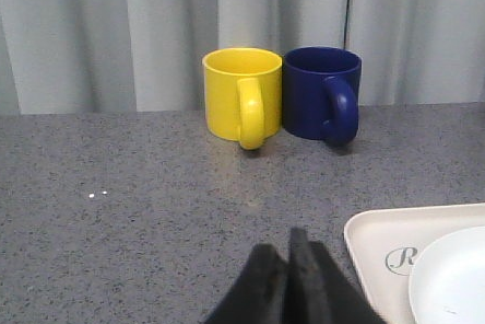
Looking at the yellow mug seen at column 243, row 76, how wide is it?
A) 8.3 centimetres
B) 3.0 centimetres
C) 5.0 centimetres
A
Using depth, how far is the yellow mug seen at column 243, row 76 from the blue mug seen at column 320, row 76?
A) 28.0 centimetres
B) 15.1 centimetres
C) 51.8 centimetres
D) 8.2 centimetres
D
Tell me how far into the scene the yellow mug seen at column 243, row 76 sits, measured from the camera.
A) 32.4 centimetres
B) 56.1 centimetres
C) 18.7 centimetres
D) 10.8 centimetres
B
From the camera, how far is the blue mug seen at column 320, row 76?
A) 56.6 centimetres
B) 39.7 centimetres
A
